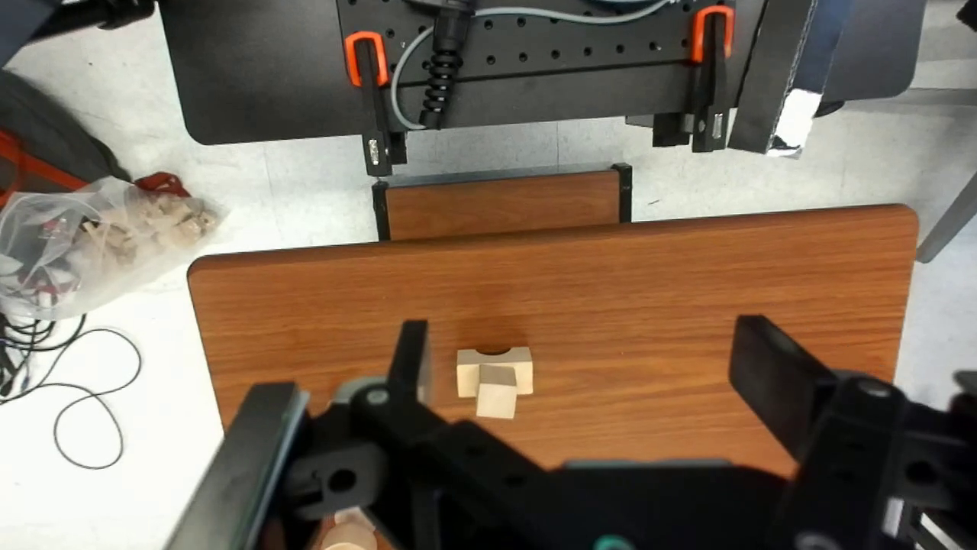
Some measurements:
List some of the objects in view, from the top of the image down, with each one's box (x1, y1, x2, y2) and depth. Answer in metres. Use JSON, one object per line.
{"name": "black cable", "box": [420, 0, 475, 129], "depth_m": 0.415}
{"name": "orange black clamp", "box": [685, 5, 735, 152], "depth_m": 0.424}
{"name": "orange black clamp", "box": [343, 31, 407, 177], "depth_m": 0.419}
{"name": "clear plastic bag", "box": [0, 177, 220, 320], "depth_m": 0.944}
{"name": "black cable", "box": [0, 315, 143, 471], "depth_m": 1.291}
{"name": "wooden cube block", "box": [456, 347, 534, 397], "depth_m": 0.453}
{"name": "wooden cube block", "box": [476, 365, 517, 419], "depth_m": 0.431}

